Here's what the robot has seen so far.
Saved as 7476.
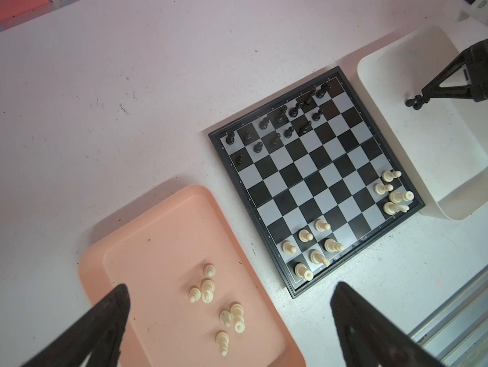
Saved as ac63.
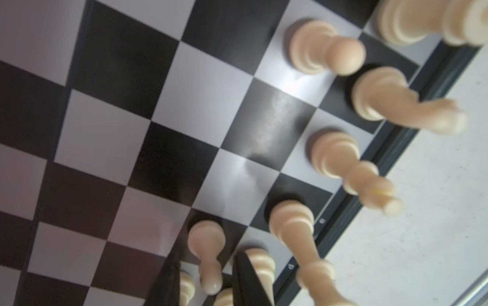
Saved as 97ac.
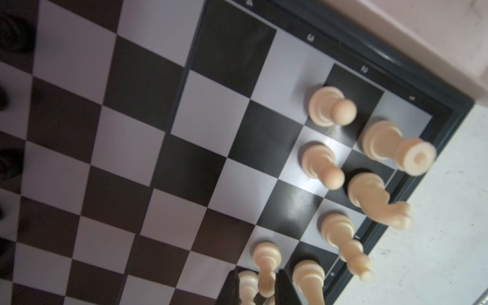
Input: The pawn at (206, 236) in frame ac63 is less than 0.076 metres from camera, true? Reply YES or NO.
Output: NO
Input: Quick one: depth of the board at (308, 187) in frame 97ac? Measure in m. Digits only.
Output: 0.109
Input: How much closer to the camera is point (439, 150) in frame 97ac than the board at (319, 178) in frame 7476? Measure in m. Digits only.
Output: 0.219
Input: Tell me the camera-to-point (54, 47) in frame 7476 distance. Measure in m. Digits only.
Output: 0.311
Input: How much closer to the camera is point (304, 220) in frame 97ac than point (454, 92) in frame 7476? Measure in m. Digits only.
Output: 0.213
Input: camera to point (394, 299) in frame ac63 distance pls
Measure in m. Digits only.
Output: 0.197
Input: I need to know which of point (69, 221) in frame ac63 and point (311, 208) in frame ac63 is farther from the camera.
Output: point (311, 208) in frame ac63
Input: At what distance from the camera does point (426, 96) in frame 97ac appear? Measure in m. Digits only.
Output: 0.096
